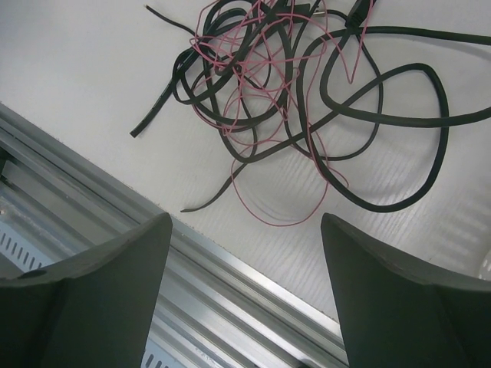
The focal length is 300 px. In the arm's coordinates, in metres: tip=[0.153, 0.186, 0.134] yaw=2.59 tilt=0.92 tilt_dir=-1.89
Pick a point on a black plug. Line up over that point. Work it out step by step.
Black plug: pixel (358, 13)
Spot straight below the gripper: (285, 208)
Offset right in the picture ≈ 0.062 m
Offset up in the picture ≈ 0.160 m
Picture right, in the arm's axes = (cos(yaw), sin(yaw)) = (cos(2.59), sin(2.59)) = (-0.852, 0.524)
Picture up, in the arm's axes = (-sin(yaw), cos(yaw)) = (-0.524, -0.852)
Move = offset right * picture right + offset up * picture up = 0.062 * (-0.852, 0.524) + 0.160 * (-0.524, -0.852) = (-0.137, -0.104) m
New position = tip + move = (0.153, 0.186) + (-0.137, -0.104) = (0.016, 0.082) m
Distance to move = sqrt((-0.137)^2 + (-0.104)^2) = 0.172 m
Lined up already (within 0.02 m)? 0.172 >= 0.02, so no
